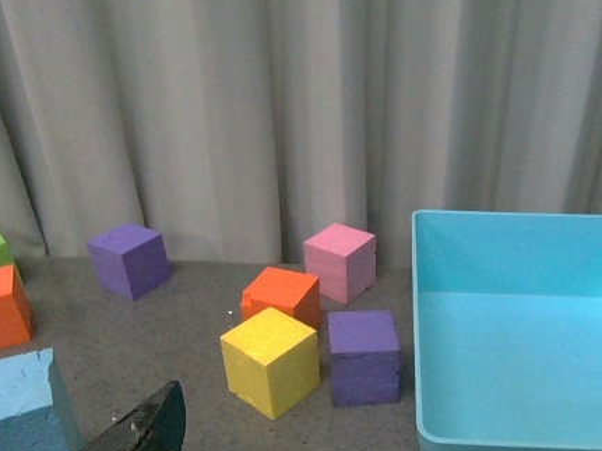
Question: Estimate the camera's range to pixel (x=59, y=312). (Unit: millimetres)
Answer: Roughly 650 mm.

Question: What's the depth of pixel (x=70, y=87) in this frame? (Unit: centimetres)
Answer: Roughly 64.7 cm.

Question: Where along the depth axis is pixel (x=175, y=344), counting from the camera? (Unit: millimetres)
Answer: Roughly 579 mm.

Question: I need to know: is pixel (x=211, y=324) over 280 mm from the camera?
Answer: Yes.

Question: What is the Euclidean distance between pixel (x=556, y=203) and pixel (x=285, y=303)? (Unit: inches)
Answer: Roughly 14.0 in.

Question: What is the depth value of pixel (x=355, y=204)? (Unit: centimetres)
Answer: Roughly 68.0 cm.

